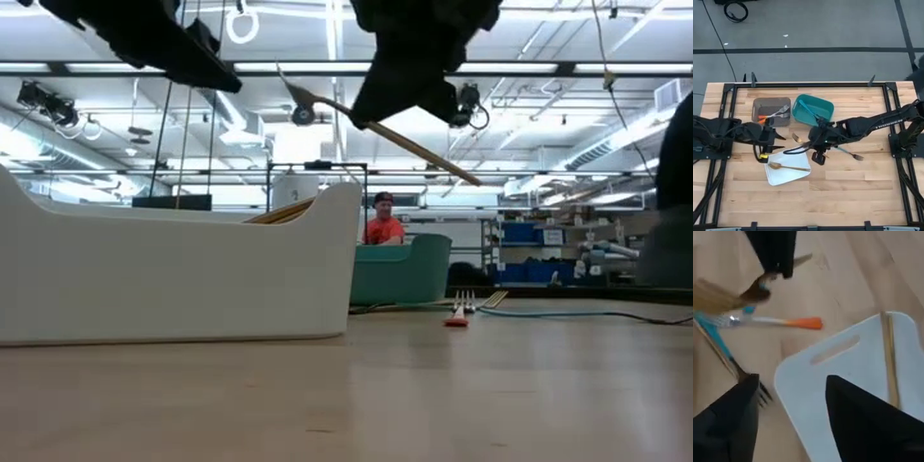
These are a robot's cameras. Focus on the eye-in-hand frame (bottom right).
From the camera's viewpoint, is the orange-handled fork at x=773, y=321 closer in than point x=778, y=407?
Nope
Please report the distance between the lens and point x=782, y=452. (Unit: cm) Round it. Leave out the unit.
28
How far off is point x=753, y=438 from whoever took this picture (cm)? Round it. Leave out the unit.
9
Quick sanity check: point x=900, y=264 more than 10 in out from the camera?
Yep
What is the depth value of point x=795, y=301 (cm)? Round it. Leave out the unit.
39
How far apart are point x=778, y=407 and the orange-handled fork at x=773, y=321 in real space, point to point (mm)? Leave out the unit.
124
